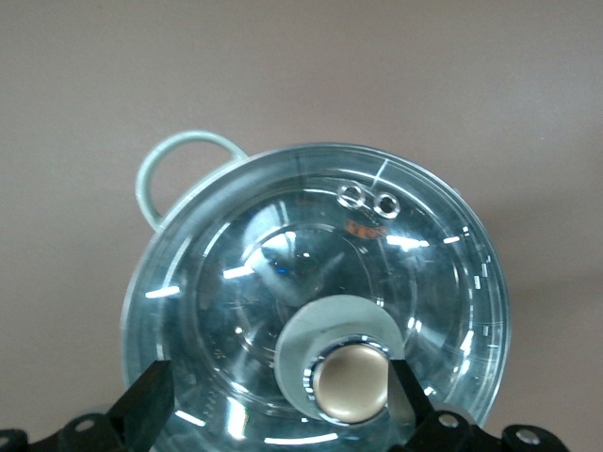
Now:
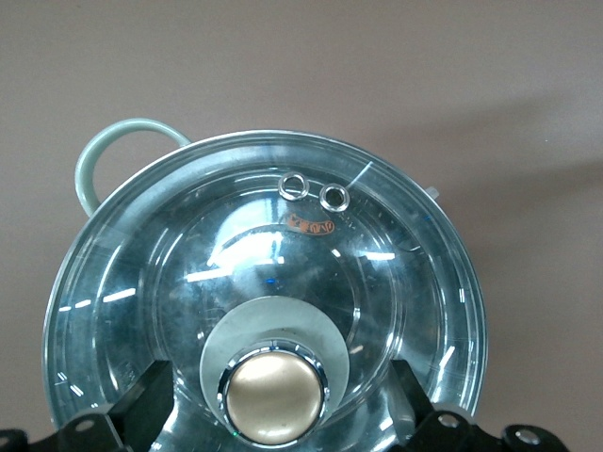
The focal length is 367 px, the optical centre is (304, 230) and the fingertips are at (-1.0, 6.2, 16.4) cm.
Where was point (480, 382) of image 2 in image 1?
[503, 363]
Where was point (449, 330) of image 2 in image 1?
[474, 317]
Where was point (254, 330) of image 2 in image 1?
[324, 325]
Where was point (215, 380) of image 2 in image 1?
[296, 372]
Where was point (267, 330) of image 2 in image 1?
[335, 325]
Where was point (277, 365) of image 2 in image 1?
[357, 354]
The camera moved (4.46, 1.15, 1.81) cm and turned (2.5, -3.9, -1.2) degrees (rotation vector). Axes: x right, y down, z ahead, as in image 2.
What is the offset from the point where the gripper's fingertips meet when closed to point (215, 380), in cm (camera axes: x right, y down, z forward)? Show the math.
Match in image 1: (296, 372)
Lens distortion: small
Corrected for the turn = (296, 372) rotated by (-2.5, 3.9, 1.2) degrees = (318, 391)
Disparity in x = 318 - 215 = 103 px
Pixels from centre = 318 - 304 = 14 px
Depth = (focal length * move right - pixels from centre * move ahead) / disparity = (367 * 4.46 - 14 * 1.81) / 103 = (1636.82 - 25.34) / 103 = 1611.48 / 103 = 15.6 cm
Right of the camera = (x - centre x) * depth / focal length = (215 - 304) * 15.6 / 367 = -3.8 cm
Down from the camera = (y - centre y) * depth / focal length = (380 - 230) * 15.6 / 367 = 6.4 cm
From the fingertips = (right, down, depth) - fingertips = (-3.8, 6.4, 15.6) - (-1.0, 6.2, 16.4) = (-2.8, 0.2, -0.8) cm
Between the fingers? maybe
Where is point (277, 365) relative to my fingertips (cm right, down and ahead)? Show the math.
Match in image 1: (357, 354)
Lens distortion: small
Corrected for the turn = (357, 354) rotated by (-2.5, 3.9, 1.2) degrees = (381, 375)
Disparity in x = 381 - 277 = 104 px
Pixels from centre = 381 - 304 = 77 px
Depth = (focal length * move right - pixels from centre * move ahead) / disparity = (367 * 4.46 - 77 * 1.81) / 104 = (1636.82 - 139.37) / 104 = 1497.45 / 104 = 14.4 cm
Right of the camera = (x - centre x) * depth / focal length = (277 - 304) * 14.4 / 367 = -1.1 cm
Down from the camera = (y - centre y) * depth / focal length = (365 - 230) * 14.4 / 367 = 5.3 cm
From the fingertips = (right, down, depth) - fingertips = (-1.1, 5.3, 14.4) - (-1.0, 6.2, 16.4) = (-0.1, -0.9, -2.0) cm
Between the fingers? maybe
